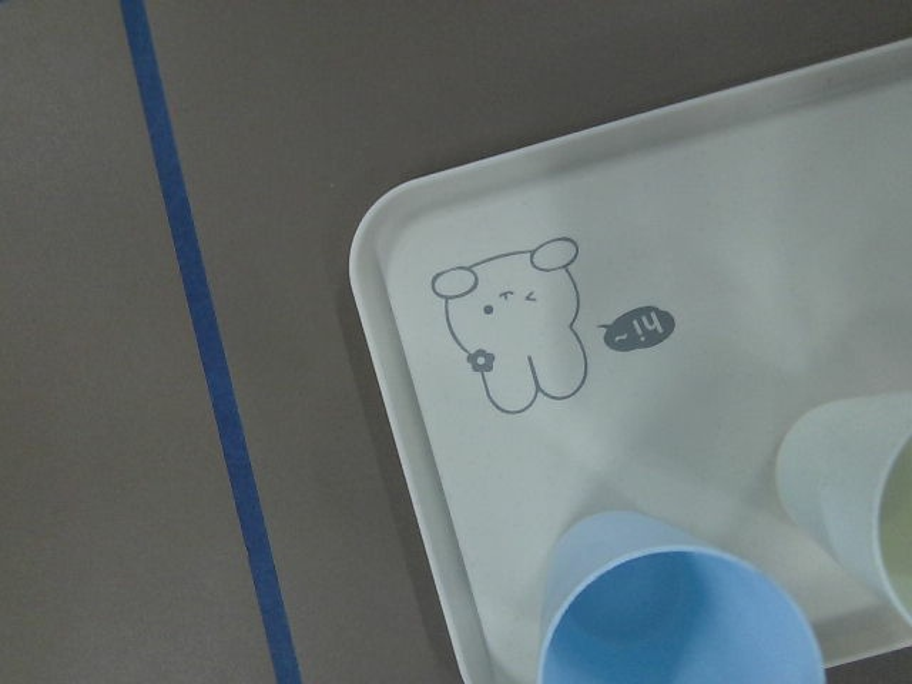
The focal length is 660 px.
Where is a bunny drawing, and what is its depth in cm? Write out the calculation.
Location: (513, 329)
Edge pixels: (501, 254), (542, 396)
Span in pixels = sqrt((542 - 501)^2 + (396 - 254)^2) = 148 px
True span ≈ 5.9 cm
Distance from the camera = focal length * true span / span in pixels = 660 * 5.9 / 148 = 26.3 cm
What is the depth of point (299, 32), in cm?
27.2
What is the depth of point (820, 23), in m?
0.26
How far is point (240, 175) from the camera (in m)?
0.27
